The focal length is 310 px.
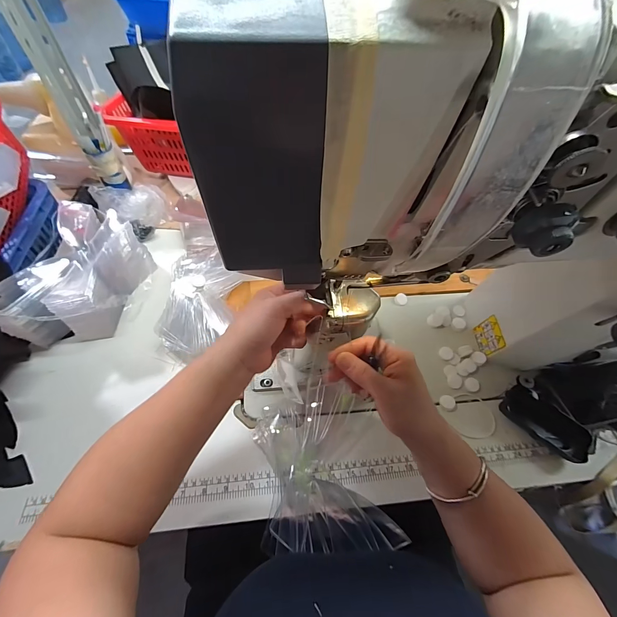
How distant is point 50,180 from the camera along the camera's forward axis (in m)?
0.68

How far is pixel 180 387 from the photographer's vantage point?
27.7cm

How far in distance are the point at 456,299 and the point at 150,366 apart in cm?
49.7

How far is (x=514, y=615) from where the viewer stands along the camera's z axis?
0.858 ft

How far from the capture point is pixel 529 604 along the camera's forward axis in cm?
26.3

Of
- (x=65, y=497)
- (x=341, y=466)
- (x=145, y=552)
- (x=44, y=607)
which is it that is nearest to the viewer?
(x=44, y=607)

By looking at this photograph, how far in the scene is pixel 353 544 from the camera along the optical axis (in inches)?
14.13

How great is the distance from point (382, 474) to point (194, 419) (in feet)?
0.85

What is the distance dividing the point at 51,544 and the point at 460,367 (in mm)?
495

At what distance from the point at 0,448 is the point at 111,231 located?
0.33m

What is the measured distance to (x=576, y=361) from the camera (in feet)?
1.41

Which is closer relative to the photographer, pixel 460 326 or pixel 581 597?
pixel 581 597

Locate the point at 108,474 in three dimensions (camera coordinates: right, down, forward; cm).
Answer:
(-16.3, 13.5, 25.5)

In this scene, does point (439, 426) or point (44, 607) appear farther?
point (439, 426)

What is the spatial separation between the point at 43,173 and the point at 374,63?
832mm

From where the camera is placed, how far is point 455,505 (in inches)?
12.15

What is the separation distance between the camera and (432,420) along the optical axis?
29.0 centimetres

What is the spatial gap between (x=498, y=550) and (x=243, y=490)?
0.27 m

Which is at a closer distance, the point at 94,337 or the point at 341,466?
the point at 341,466

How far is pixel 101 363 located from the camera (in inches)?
18.51

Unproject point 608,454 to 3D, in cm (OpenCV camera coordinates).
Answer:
(40.3, 19.6, 41.9)

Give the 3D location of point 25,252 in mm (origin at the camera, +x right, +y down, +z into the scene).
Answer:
(-474, -94, 522)

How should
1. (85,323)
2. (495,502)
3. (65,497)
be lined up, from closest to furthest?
(65,497) → (495,502) → (85,323)
